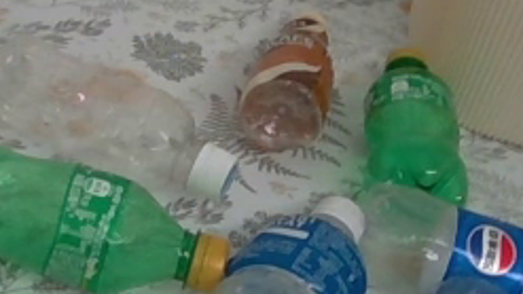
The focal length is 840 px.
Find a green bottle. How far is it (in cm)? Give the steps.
Position in the image: (79, 225)
Endpoints: (61, 281), (92, 169)
Apparent size = sqrt((92 - 61)^2 + (281 - 169)^2) = 116 px
Physical size ≈ 6.0 cm
Distance from the camera = focal length * physical size / apparent size = 840 * 6.0 / 116 = 43.4 cm
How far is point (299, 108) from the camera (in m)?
0.54
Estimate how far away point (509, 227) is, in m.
0.46
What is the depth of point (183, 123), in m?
0.57
